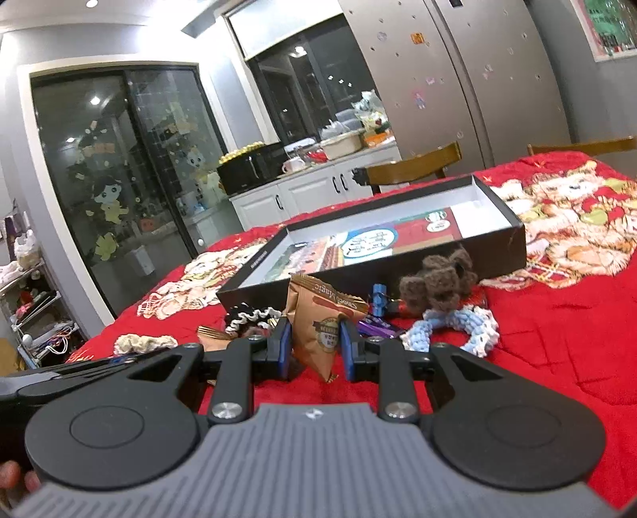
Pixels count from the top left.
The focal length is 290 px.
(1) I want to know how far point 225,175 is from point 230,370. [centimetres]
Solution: Measured in 3D, the distance from point 225,175 to point 230,370 is 227.6 centimetres.
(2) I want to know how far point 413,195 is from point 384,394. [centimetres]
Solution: Measured in 3D, the distance from point 413,195 to point 384,394 is 39.1 centimetres.
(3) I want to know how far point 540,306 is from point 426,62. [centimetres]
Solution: Measured in 3D, the distance from point 540,306 to point 426,62 is 133.3 centimetres.
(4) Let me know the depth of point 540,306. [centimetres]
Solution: Along the camera's viewing axis, point 540,306 is 16.1 centimetres out.
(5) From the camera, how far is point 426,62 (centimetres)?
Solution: Relative to the camera, point 426,62 sits at a depth of 107.7 centimetres.
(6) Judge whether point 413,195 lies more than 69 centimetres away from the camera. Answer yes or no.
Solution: No.
